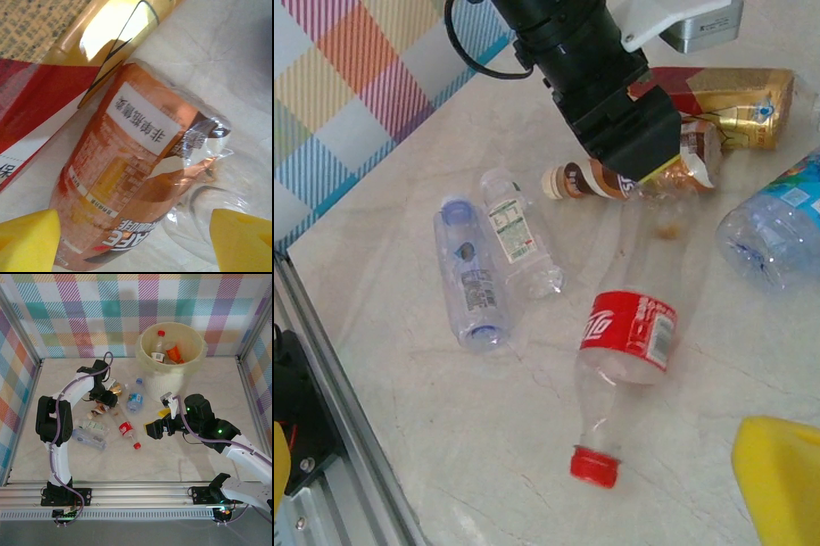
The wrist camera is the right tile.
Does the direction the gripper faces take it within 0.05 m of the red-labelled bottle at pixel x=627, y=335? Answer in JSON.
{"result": false}
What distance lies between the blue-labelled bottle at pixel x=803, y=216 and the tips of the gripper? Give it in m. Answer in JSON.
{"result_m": 0.279}
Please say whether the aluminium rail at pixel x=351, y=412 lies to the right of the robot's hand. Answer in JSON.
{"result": false}
